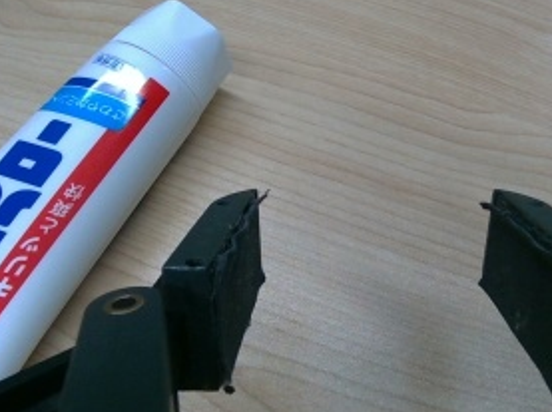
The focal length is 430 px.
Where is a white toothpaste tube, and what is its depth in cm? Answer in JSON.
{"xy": [8, 245], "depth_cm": 11.7}
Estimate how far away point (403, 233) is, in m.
0.150
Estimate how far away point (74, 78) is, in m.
0.138
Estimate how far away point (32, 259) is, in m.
0.117
